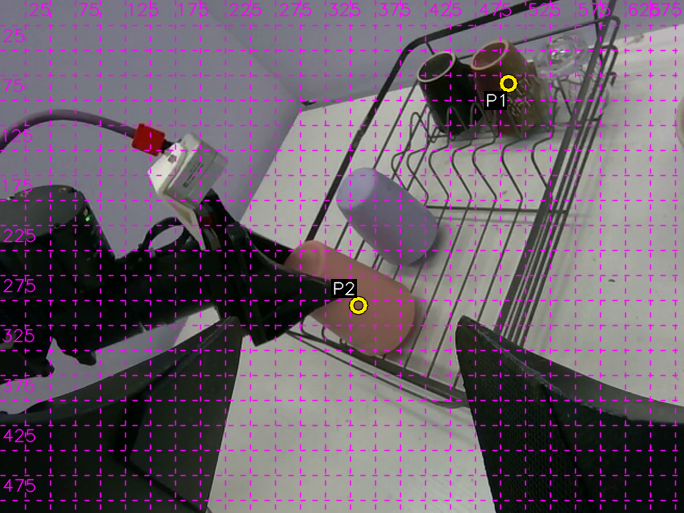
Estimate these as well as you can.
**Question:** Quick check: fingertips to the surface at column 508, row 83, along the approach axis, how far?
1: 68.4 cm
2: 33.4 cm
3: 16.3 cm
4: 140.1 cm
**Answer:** 2

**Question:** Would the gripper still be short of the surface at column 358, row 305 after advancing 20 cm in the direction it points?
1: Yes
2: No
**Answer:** 2

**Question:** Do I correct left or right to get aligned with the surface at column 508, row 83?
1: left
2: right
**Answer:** 2

